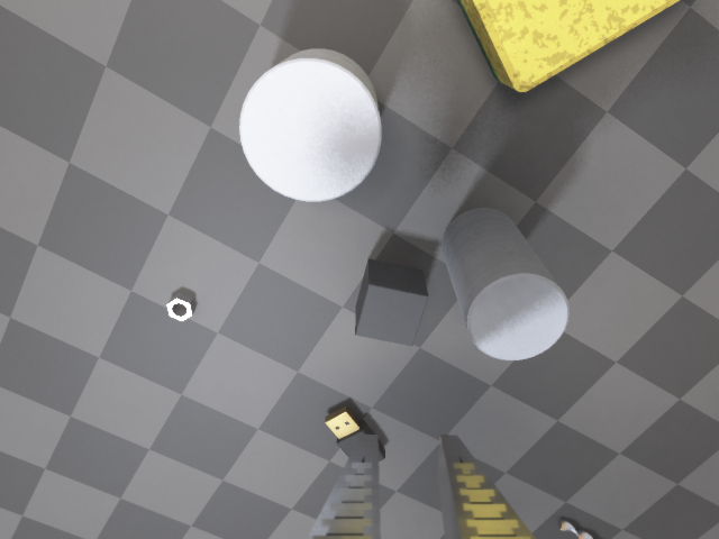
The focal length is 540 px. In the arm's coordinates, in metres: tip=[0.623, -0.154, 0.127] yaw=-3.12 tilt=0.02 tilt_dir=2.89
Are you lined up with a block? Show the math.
Block: at (390, 302)
Where the gripper would land: (393, 319)
Offset right in the picture ~ -0.001 m
Offset up in the picture ~ 0.007 m
Picture right, in the arm's axes = (cos(yaw), sin(yaw)) = (cos(-3.12), sin(-3.12)) = (-1.000, -0.022)
Picture up, in the arm's axes = (-sin(yaw), cos(yaw)) = (0.022, -1.000)
Move = offset right * picture right + offset up * picture up = -0.001 * (-1.000, -0.022) + 0.007 * (0.022, -1.000) = (0.001, -0.007) m
Goal = tip + move = (0.623, -0.154) + (0.001, -0.007) = (0.624, -0.161) m
Distance to move = sqrt(0.001**2 + (-0.007)**2) = 0.007 m
Lined up (within 0.02 m)? 0.007 < 0.02, so yes
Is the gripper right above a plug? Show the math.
Plug: at (349, 430)
Where the gripper would land: (393, 319)
Offset right in the picture ~ -0.018 m
Offset up in the picture ~ -0.070 m
Picture right, in the arm's axes = (cos(yaw), sin(yaw)) = (cos(-3.12), sin(-3.12)) = (-1.000, -0.022)
Picture up, in the arm's axes = (-sin(yaw), cos(yaw)) = (0.022, -1.000)
Move = offset right * picture right + offset up * picture up = -0.018 * (-1.000, -0.022) + (-0.070) * (0.022, -1.000) = (0.016, 0.070) m
Goal = tip + move = (0.623, -0.154) + (0.016, 0.070) = (0.639, -0.084) m
Distance to move = sqrt(0.016**2 + 0.070**2) = 0.072 m
Lined up (within 0.02 m)? 0.072 >= 0.02, so no
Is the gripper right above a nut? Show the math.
Nut: at (179, 312)
Where the gripper would land: (393, 319)
Offset right in the picture ~ -0.089 m
Offset up in the picture ~ -0.008 m
Picture right, in the arm's axes = (cos(yaw), sin(yaw)) = (cos(-3.12), sin(-3.12)) = (-1.000, -0.022)
Picture up, in the arm's axes = (-sin(yaw), cos(yaw)) = (0.022, -1.000)
Move = offset right * picture right + offset up * picture up = -0.089 * (-1.000, -0.022) + (-0.008) * (0.022, -1.000) = (0.089, 0.010) m
Goal = tip + move = (0.623, -0.154) + (0.089, 0.010) = (0.712, -0.144) m
Distance to move = sqrt(0.089**2 + 0.010**2) = 0.090 m
Lined up (within 0.02 m)? 0.090 >= 0.02, so no
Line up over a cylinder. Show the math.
Cylinder: at (502, 286)
Where the gripper would land: (393, 319)
Offset right in the picture ~ 0.030 m
Offset up in the picture ~ 0.032 m
Picture right, in the arm's axes = (cos(yaw), sin(yaw)) = (cos(-3.12), sin(-3.12)) = (-1.000, -0.022)
Picture up, in the arm's axes = (-sin(yaw), cos(yaw)) = (0.022, -1.000)
Move = offset right * picture right + offset up * picture up = 0.030 * (-1.000, -0.022) + 0.032 * (0.022, -1.000) = (-0.029, -0.033) m
Goal = tip + move = (0.623, -0.154) + (-0.029, -0.033) = (0.594, -0.187) m
Distance to move = sqrt((-0.029)**2 + (-0.033)**2) = 0.044 m
Lined up before moving (within 0.02 m)? 0.044 >= 0.02, so no
